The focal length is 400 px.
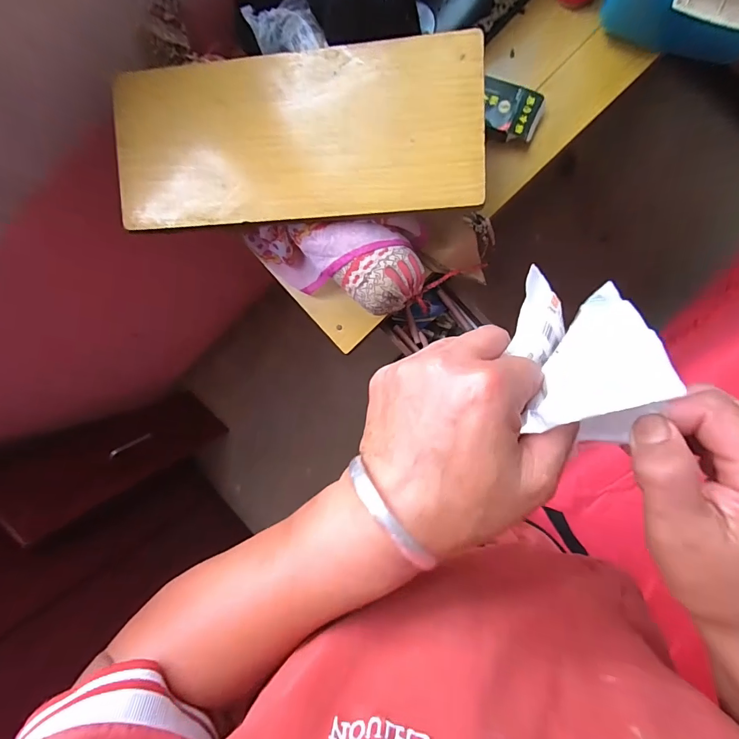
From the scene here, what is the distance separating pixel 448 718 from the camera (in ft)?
0.53

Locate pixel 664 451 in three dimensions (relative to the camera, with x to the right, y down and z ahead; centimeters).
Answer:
(13.5, 3.7, 18.1)

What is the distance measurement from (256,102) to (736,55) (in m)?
0.53

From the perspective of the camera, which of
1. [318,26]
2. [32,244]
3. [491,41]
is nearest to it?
[318,26]

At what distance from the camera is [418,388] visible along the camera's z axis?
0.599 ft

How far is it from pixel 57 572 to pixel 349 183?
36.70 inches

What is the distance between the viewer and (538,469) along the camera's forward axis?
17.4cm

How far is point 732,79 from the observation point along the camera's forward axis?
1.00 meters

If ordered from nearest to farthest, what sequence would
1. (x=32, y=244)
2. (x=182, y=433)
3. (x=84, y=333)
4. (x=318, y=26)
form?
1. (x=318, y=26)
2. (x=32, y=244)
3. (x=84, y=333)
4. (x=182, y=433)

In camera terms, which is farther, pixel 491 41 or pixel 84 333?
pixel 84 333

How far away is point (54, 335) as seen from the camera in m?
0.91

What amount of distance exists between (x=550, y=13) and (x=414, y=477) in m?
0.62

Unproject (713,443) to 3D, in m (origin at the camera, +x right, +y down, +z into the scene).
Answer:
(0.157, 0.034, 0.181)

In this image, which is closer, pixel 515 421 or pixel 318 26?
pixel 515 421

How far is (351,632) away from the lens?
196 millimetres

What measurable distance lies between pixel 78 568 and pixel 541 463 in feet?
3.25

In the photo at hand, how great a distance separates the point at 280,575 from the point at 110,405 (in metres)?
1.13

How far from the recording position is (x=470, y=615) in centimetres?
21.1

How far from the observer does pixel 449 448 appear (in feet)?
0.56

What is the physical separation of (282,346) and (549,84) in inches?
43.71

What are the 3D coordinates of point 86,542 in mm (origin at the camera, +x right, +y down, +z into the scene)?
(-602, 370, 843)

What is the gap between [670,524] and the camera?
177mm

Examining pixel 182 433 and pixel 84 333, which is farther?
pixel 182 433
